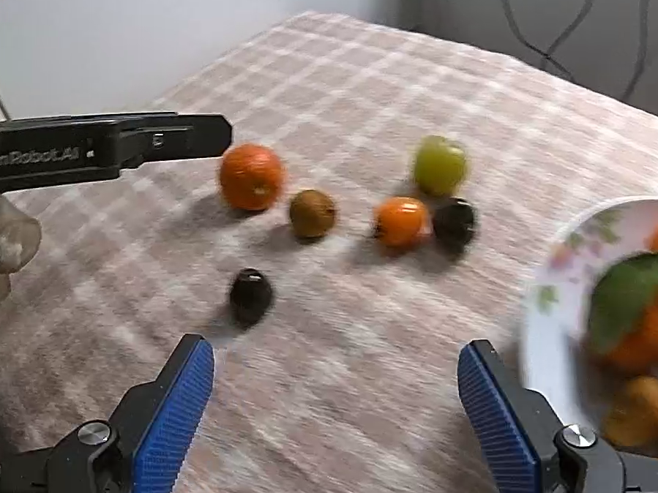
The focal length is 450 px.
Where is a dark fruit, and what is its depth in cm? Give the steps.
Location: (249, 297)
Edge pixels: (233, 282), (264, 313)
Size in the image = √((264 - 233)² + (313 - 282)²) = 44 px
Physical size ≈ 2.1 cm
Distance = focal length × physical size / size in the image = 450 × 2.1 / 44 = 21.5 cm
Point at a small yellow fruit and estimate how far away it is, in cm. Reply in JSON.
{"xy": [643, 412], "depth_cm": 12.6}
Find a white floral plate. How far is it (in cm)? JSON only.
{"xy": [611, 231], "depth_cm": 18.8}
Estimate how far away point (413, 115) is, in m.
0.314
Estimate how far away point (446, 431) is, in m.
0.164
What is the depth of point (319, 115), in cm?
32.7
